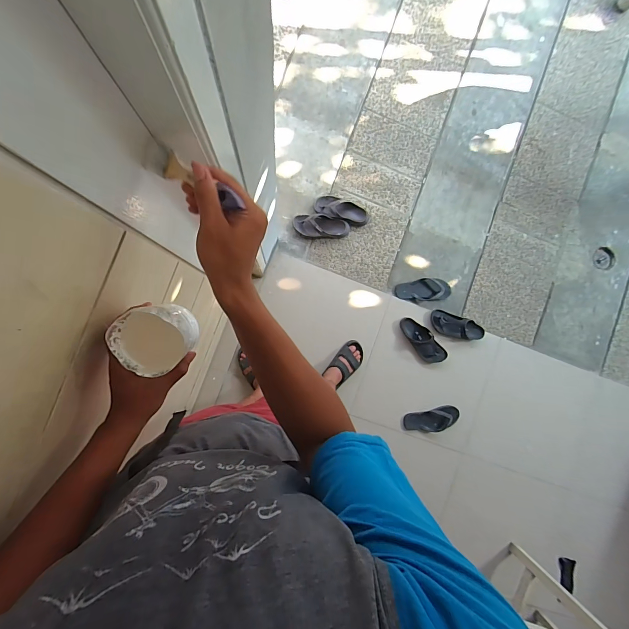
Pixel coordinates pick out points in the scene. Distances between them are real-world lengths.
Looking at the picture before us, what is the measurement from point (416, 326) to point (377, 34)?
1.482m

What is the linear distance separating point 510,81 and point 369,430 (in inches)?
76.41

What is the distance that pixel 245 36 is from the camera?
0.347 metres

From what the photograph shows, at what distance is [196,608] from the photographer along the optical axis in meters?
0.198

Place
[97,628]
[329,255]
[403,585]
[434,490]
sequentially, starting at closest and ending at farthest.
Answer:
1. [97,628]
2. [403,585]
3. [329,255]
4. [434,490]

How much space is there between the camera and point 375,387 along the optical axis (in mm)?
1588

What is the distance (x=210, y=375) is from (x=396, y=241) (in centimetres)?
108.8

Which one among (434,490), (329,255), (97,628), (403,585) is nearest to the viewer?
(97,628)

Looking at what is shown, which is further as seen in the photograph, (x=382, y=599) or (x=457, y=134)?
(x=457, y=134)

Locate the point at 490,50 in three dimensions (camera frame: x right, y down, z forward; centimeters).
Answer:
(94.1, -141.4, 175.1)

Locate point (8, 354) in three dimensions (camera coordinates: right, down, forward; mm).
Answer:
(-279, 37, 298)

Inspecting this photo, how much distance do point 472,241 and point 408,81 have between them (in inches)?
34.32

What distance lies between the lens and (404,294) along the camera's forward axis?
5.233 feet

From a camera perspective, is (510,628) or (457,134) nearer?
(510,628)

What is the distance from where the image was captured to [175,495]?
0.319 m

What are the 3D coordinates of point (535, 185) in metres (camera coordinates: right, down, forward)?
(1.152, -0.671, 1.706)

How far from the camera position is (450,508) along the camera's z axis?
1.772m

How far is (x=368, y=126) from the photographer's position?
162.8 cm

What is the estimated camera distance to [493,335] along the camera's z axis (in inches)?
64.53

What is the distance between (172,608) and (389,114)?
1.920 metres

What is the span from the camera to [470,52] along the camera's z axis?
5.613 feet

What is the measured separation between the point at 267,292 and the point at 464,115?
1.362 meters

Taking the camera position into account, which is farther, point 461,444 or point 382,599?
point 461,444
